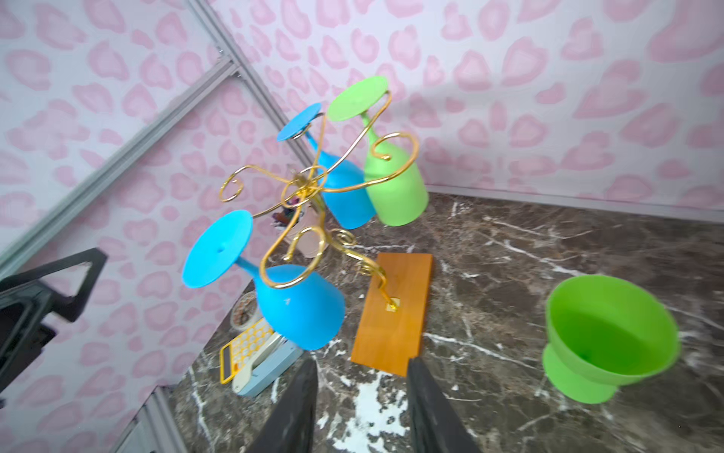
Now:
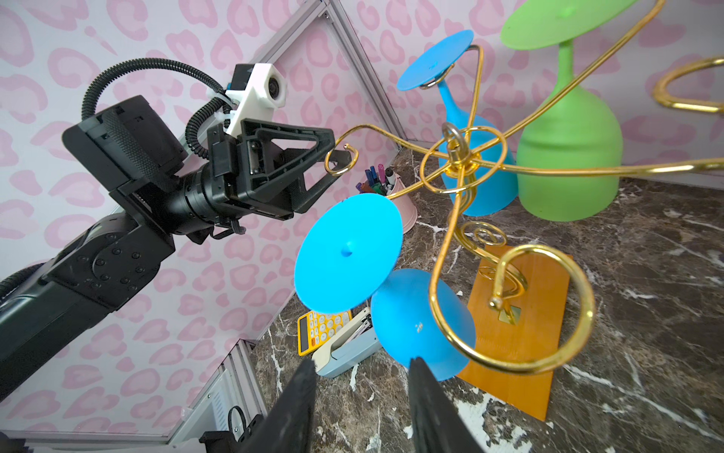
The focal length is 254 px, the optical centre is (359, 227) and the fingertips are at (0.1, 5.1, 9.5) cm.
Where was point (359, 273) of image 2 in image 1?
[229, 259]
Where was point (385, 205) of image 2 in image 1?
[249, 216]
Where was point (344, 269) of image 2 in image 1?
[217, 260]
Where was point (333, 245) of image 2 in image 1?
[212, 247]
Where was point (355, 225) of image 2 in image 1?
[229, 231]
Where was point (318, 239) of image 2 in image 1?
[202, 245]
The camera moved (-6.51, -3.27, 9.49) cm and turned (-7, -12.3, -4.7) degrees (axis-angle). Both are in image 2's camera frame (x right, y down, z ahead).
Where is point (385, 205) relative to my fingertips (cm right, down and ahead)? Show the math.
Match in image 1: (249, 216)
Lens distortion: small
Without the rotation = (249, 216) rotated by (7, 12.3, 4.7) degrees = (310, 180)
Shift in x = 310 - 385 = -75 px
Pixels from centre = 310 - 359 = -49 px
Depth = (focal length × move right - pixels from centre × move ahead) / shift = (254 × (-6.51) - (-49) × 9.49) / (-75) = (-1653.54 - (-465.01)) / (-75) = -1188.53 / (-75) = 15.8 cm
Right of the camera ≈ 1.6 cm
Down from the camera ≈ -1.2 cm
Offset = (right, down, depth) - fingertips = (1.6, -1.2, 15.8) - (0.1, 5.1, 9.5) = (1.5, -6.3, 6.3) cm
Between the fingers? no
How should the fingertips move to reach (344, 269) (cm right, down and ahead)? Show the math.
Match in image 1: (217, 260)
Lens distortion: small
Without the rotation = (217, 260) rotated by (7, 12.3, 4.7) degrees = (282, 219)
Shift in x = 282 - 344 = -62 px
Pixels from centre = 282 - 359 = -77 px
Depth = (focal length × move right - pixels from centre × move ahead) / shift = (254 × (-6.51) - (-77) × 9.49) / (-62) = (-1653.54 - (-730.73)) / (-62) = -922.81 / (-62) = 14.9 cm
Right of the camera ≈ -0.9 cm
Down from the camera ≈ 2.3 cm
Offset = (right, down, depth) - fingertips = (-0.9, 2.3, 14.9) - (0.1, 5.1, 9.5) = (-1.0, -2.8, 5.4) cm
Between the fingers? no
